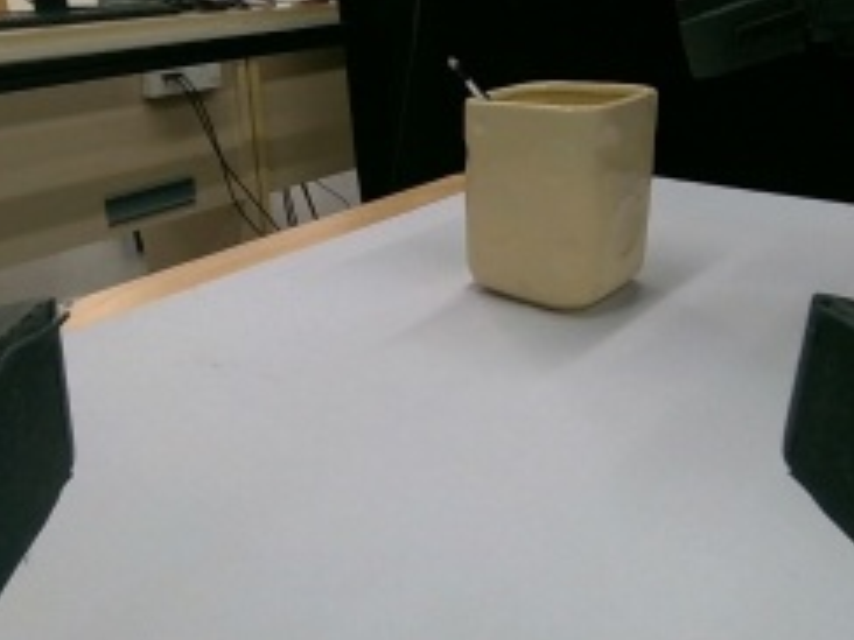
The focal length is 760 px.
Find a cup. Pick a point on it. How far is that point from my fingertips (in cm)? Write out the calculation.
Where the fingertips would meet: at (409, 331), depth ≈ 11.4 cm
Cup: at (558, 131), depth ≈ 36.8 cm
Forward = object depth - fingertip depth = 36.8 - 11.4 = 25.4 cm
Right of the fingertips ≈ 9.4 cm
Down from the fingertips ≈ -8.0 cm
Straight-line distance = √(forward² + right² + down²) = √(25.4² + 9.4² + (-8.0)²) = 28.2 cm
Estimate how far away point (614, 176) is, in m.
0.38
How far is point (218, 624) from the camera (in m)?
0.22
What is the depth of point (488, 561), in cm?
24.0
